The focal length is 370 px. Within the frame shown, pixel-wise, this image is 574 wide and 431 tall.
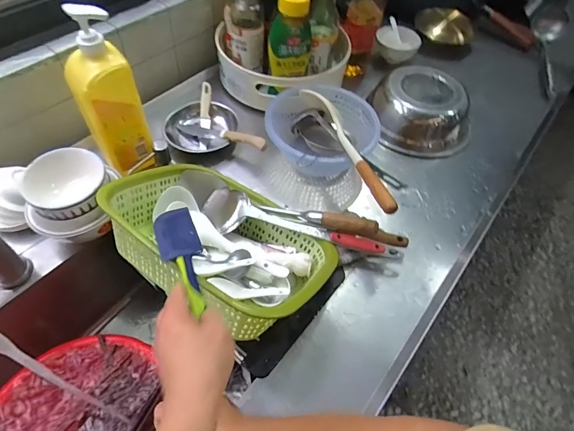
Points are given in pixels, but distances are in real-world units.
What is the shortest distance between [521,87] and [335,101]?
552 millimetres

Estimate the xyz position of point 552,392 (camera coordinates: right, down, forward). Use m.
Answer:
(0.853, 0.568, 1.185)

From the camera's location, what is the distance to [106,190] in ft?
1.71

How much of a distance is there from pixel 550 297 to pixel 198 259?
55.43 inches

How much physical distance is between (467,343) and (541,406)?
0.27 m

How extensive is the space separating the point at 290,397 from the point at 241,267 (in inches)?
7.91

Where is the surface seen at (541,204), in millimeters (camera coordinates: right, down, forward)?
(1120, -47, 1628)

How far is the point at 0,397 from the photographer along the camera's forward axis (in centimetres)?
55.2

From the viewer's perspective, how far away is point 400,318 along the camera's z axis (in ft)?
1.82

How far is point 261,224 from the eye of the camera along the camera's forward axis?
65.4 centimetres

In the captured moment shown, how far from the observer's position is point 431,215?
0.68 meters

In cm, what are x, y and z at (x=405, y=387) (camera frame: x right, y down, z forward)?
(39.6, 57.4, 122.5)

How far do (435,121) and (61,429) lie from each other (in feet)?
2.84

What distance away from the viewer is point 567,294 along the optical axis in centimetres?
139.2

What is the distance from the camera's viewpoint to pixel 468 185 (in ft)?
2.34

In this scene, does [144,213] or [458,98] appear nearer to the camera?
[144,213]

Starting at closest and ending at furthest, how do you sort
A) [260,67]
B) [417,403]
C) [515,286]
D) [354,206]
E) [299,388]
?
[299,388] → [354,206] → [260,67] → [417,403] → [515,286]

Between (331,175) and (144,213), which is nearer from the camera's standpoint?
(144,213)

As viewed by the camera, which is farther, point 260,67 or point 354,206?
point 260,67

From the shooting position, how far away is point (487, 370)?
1.25m

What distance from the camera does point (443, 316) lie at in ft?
4.47

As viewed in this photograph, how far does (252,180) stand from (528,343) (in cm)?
121.2

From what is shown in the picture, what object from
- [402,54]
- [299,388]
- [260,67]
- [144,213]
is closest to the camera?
[299,388]
